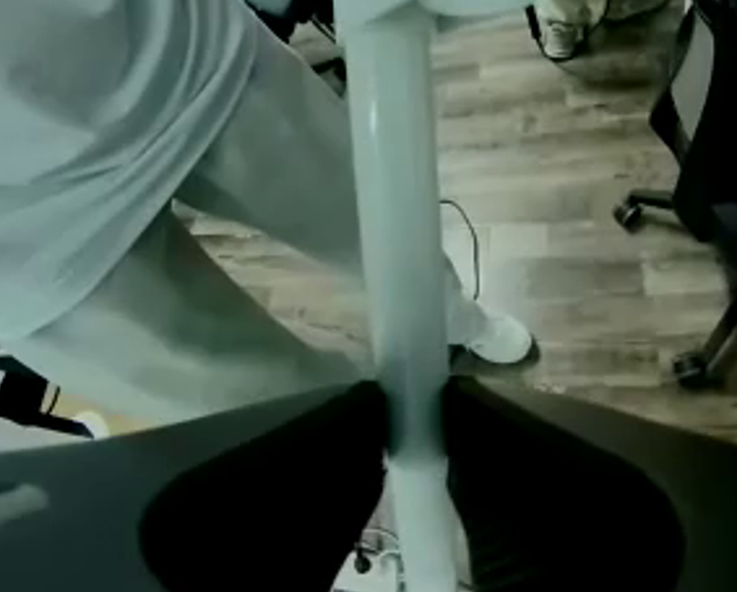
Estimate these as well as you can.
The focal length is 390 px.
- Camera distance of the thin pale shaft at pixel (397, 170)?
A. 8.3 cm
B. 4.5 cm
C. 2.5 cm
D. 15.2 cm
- A
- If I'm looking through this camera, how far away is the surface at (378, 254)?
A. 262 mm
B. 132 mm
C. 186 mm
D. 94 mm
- D
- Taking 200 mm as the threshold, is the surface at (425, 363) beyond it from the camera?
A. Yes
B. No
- B
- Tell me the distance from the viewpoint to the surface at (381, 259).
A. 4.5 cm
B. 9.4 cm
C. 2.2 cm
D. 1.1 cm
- B
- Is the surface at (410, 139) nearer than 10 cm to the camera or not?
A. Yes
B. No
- A
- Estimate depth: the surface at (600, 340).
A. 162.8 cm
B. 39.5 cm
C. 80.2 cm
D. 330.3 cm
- C
